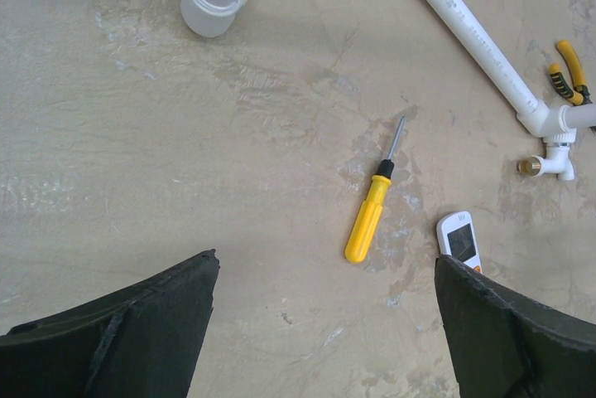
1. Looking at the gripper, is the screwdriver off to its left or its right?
right
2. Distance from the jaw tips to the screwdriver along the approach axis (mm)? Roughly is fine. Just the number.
125
